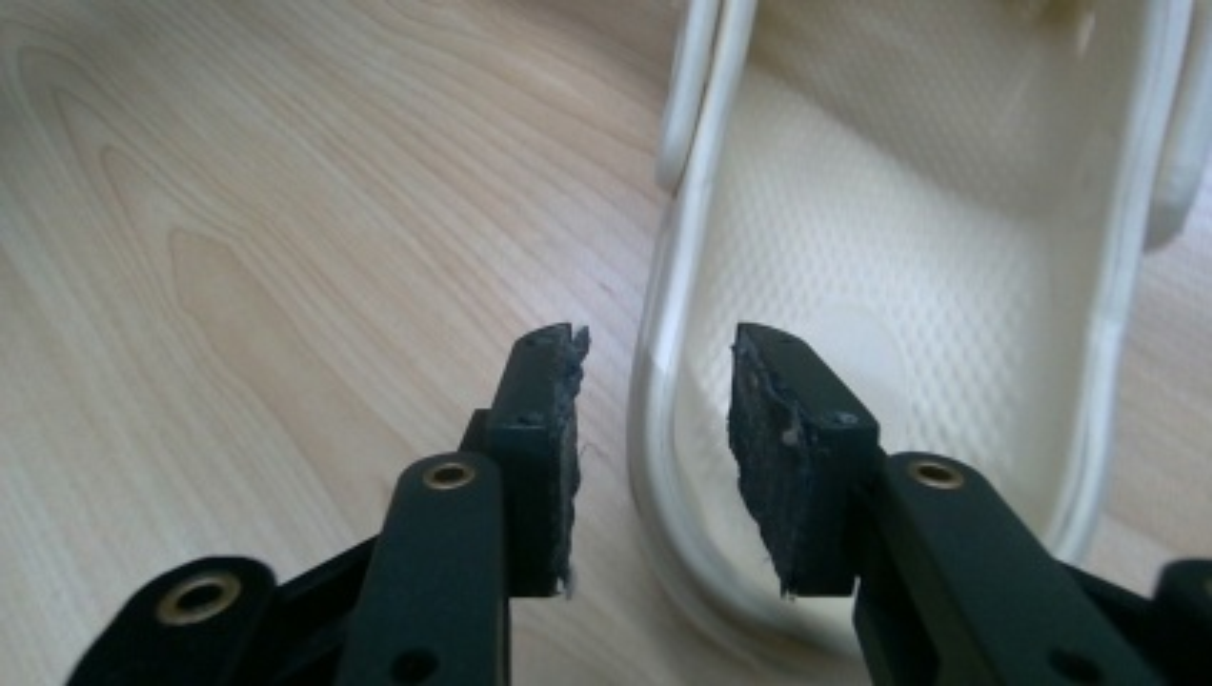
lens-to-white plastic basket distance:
176mm
